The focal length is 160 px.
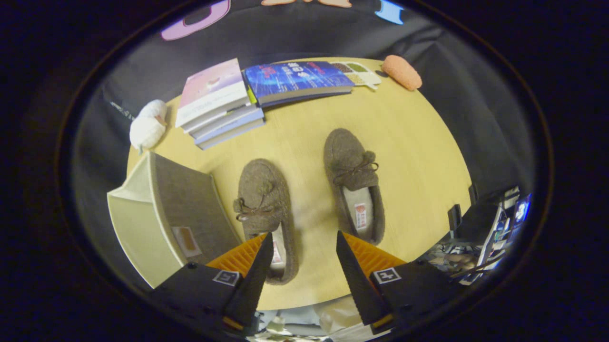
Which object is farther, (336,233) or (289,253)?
(336,233)

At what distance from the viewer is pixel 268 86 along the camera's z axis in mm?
271

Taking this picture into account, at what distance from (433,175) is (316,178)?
12.10 inches

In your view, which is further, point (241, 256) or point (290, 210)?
point (290, 210)

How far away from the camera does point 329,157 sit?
0.26 meters

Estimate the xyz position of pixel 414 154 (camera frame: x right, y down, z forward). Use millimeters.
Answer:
(265, -65, 322)

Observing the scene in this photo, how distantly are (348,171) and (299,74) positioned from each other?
0.31m

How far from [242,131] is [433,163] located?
0.48 m

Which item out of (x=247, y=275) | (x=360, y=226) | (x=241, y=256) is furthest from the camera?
(x=360, y=226)

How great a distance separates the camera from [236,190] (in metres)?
0.27

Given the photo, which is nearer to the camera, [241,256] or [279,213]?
[241,256]

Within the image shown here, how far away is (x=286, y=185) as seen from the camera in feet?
0.92

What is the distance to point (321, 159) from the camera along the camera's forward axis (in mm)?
302

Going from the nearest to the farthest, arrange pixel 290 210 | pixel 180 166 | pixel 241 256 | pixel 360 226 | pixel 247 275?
pixel 247 275 < pixel 241 256 < pixel 180 166 < pixel 360 226 < pixel 290 210

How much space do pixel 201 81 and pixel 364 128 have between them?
427mm

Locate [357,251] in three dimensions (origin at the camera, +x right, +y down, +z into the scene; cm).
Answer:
(3.7, 6.5, 10.2)

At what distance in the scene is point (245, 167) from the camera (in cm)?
23.8

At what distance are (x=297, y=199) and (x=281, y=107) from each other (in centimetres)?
25.2

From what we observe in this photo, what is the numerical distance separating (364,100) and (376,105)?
39 mm

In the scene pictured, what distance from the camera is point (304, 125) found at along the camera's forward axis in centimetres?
32.5

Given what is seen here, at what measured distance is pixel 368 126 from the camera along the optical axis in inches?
13.27

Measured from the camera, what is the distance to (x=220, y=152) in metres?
0.29

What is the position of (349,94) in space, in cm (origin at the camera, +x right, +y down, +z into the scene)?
(11.5, -26.8, 37.0)
